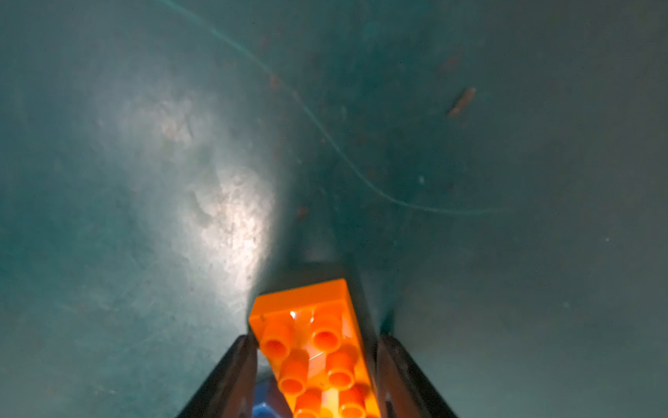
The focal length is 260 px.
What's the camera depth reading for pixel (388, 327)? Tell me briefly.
About 92 mm from the camera.

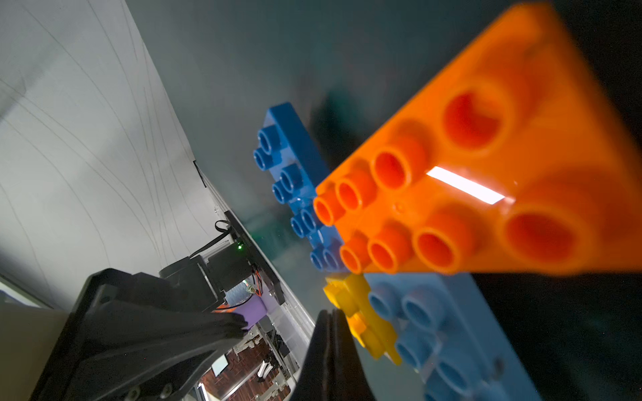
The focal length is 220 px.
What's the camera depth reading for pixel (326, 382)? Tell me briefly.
About 63 mm from the camera.

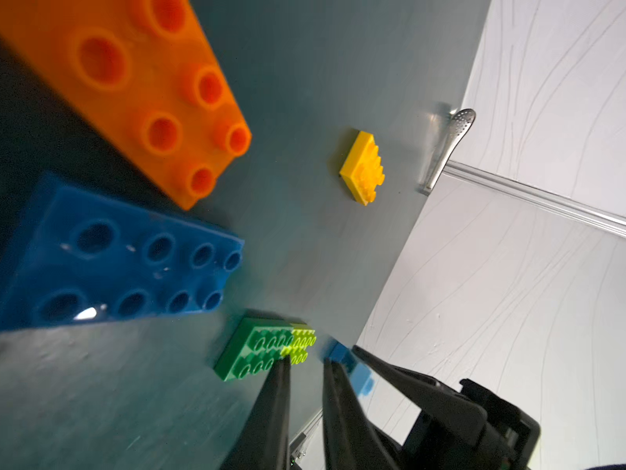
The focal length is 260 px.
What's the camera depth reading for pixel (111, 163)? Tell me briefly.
About 63 mm from the camera.

